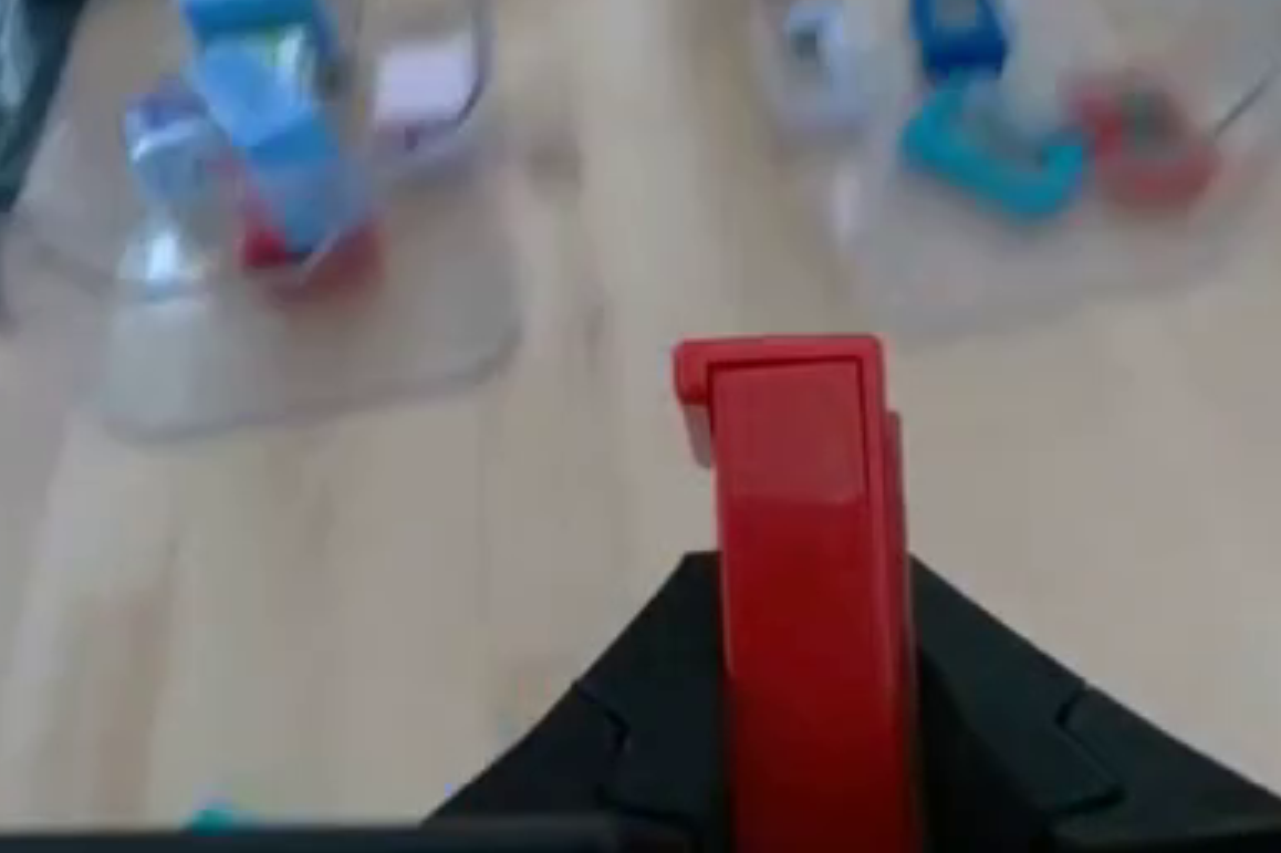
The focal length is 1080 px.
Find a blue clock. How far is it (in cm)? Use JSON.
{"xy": [957, 24], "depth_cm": 45.6}
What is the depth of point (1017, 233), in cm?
40.0
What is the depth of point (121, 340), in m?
0.391
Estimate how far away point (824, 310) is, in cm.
38.3
